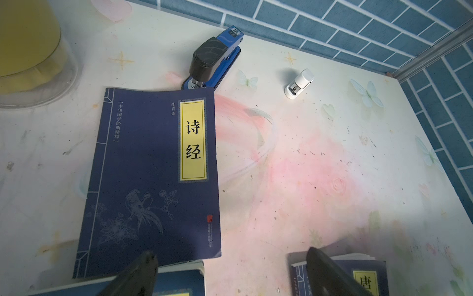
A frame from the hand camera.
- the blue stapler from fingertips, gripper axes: left: 1 inch / up: 4 inches / forward: 7 inches
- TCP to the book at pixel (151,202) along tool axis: 3 inches
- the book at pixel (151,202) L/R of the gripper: left
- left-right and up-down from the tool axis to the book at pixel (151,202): left: 3 inches / down: 1 inch
